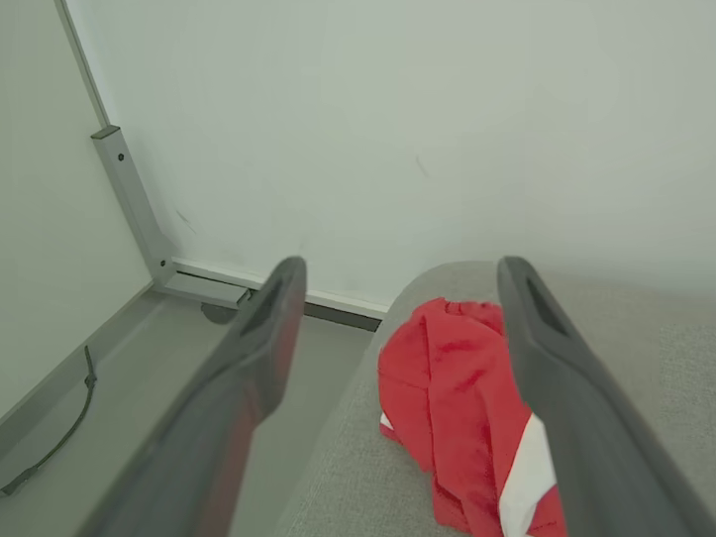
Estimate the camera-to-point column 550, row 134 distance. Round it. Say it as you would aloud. fifty-three centimetres
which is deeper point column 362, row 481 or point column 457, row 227 point column 457, row 227
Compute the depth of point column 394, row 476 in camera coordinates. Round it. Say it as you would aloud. thirty-four centimetres
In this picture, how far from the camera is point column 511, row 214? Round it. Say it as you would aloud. sixty-two centimetres
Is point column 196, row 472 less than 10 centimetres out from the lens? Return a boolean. true
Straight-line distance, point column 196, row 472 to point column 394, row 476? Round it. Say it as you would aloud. thirty centimetres
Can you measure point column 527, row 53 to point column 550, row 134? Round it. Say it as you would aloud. ten centimetres
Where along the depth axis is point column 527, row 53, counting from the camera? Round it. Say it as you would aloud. forty-nine centimetres
